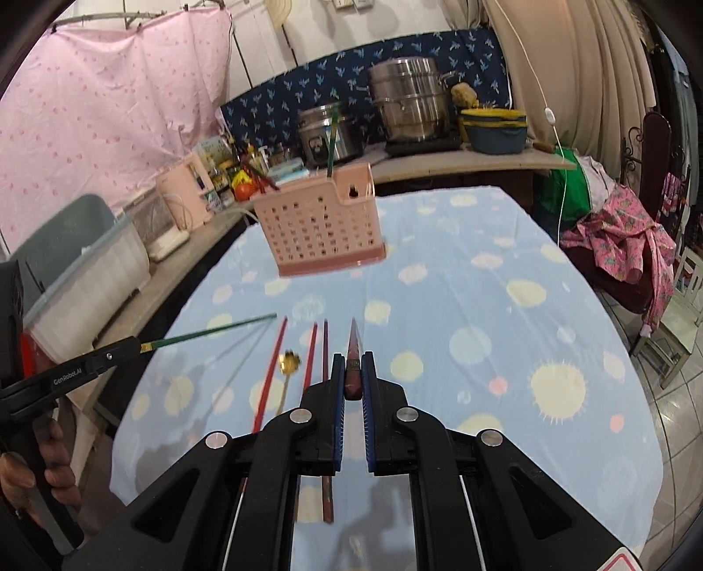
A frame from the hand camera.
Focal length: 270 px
Check if pixel (x=397, y=63) is closer to camera than pixel (x=451, y=310).

no

What distance is there between pixel (x=531, y=429) and pixel (x=398, y=453)? Use a full sentence.

From pixel (x=531, y=429) to pixel (x=398, y=453) it is 19.5 cm.

By how much does the camera's distance to pixel (x=505, y=235) exceed its distance to pixel (x=531, y=429)? Use a full sentence.

Taking pixel (x=531, y=429) as the reference, pixel (x=505, y=235) is farther away by 22.1 cm.

How far away from the viewer does pixel (x=304, y=285) sit? Use a full sentence.

Looking through the camera, pixel (x=304, y=285) is about 42.1 cm away.

Find the depth of pixel (x=398, y=453). Use a full sentence.

The range from the camera to pixel (x=398, y=453) is 6.3 cm.

How far do you reckon pixel (x=304, y=285) is from pixel (x=556, y=295)? Use a full sentence.

Measured in 3D, the distance from pixel (x=304, y=285) to pixel (x=556, y=295) is 36.4 cm.

Say how far pixel (x=505, y=235) is from pixel (x=451, y=310). Use a full sentence.

distance from pixel (x=505, y=235) to pixel (x=451, y=310) is roughly 20.3 cm

